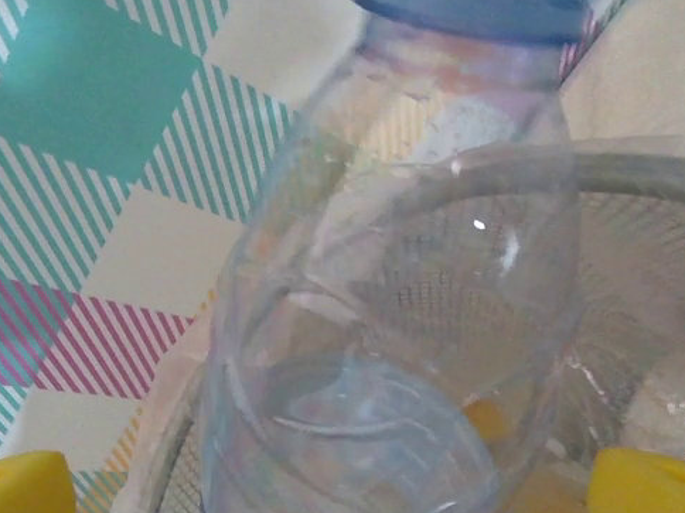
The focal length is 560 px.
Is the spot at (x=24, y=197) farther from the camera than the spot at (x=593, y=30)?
No.
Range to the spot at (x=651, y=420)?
Approximately 6.9 in.
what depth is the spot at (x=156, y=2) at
Approximately 11.4 in.
